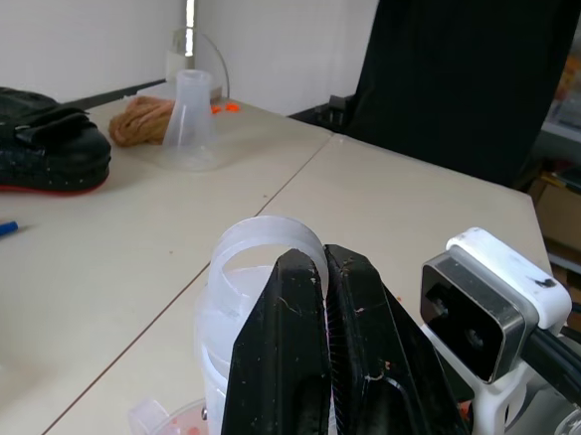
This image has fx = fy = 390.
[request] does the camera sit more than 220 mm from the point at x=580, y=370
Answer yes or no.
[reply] no
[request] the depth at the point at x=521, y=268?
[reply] about 137 mm
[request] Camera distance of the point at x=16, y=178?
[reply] about 419 mm
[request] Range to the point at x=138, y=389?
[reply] about 280 mm
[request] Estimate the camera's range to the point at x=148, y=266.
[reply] about 386 mm
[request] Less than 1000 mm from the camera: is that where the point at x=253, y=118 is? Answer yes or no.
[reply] yes
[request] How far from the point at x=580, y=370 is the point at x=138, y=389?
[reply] about 269 mm
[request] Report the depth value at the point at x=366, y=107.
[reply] about 855 mm
